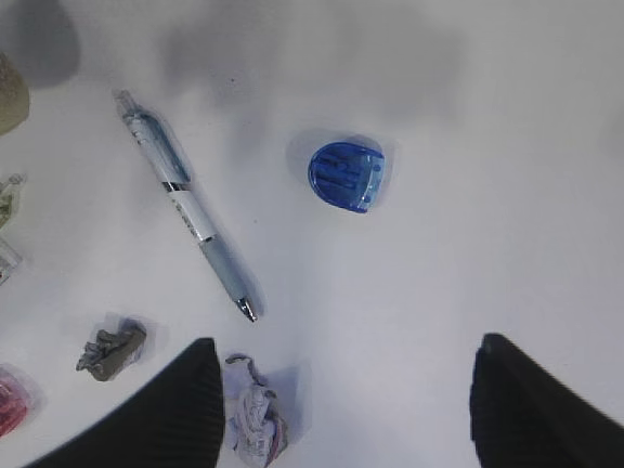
In camera coordinates, the blue pencil sharpener has a depth of 297 mm.
The left-right offset of the blue pencil sharpener with respect to the end effector is 6 mm right.
